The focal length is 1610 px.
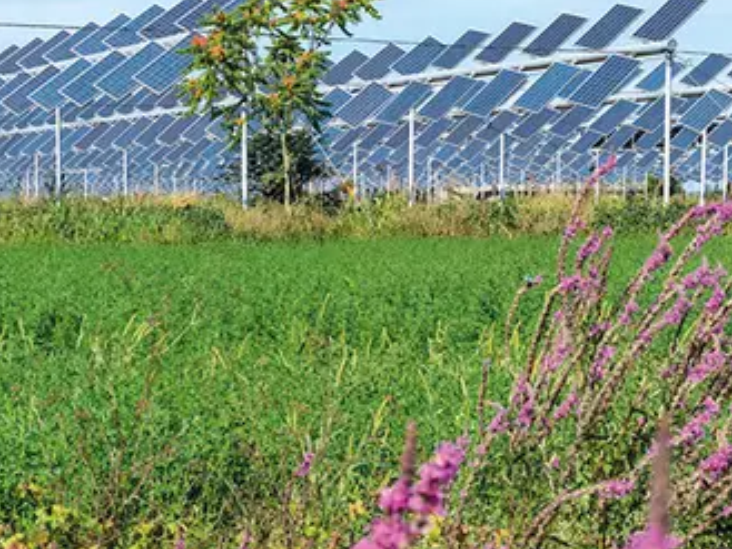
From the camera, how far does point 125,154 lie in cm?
4424

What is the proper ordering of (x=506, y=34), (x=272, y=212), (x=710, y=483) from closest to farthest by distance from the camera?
1. (x=710, y=483)
2. (x=272, y=212)
3. (x=506, y=34)

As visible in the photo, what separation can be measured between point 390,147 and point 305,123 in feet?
45.2

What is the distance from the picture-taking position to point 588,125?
133 feet

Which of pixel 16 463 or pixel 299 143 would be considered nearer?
pixel 16 463

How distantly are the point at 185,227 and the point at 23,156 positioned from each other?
80.8ft

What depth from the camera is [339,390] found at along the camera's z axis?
242 inches

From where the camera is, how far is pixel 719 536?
376 centimetres

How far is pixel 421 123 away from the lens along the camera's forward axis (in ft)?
130

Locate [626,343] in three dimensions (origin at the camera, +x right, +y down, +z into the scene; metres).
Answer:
(0.60, 0.16, 3.81)

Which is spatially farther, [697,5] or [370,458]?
[697,5]

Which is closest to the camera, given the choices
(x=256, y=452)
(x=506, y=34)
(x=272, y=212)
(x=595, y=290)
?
(x=595, y=290)

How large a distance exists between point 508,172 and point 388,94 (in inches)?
396

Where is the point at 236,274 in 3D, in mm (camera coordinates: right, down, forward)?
(-995, -2, 12434)

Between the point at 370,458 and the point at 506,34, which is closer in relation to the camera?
the point at 370,458

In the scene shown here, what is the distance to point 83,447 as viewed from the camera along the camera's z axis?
4729 mm

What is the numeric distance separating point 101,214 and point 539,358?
20.7 m

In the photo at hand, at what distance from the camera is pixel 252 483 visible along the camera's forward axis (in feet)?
16.0

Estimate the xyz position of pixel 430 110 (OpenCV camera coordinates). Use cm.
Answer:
(152, -394, 3927)

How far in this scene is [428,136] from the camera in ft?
139

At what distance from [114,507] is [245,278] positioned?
7.41 m

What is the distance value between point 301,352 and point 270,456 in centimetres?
316

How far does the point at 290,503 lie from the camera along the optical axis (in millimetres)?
3765
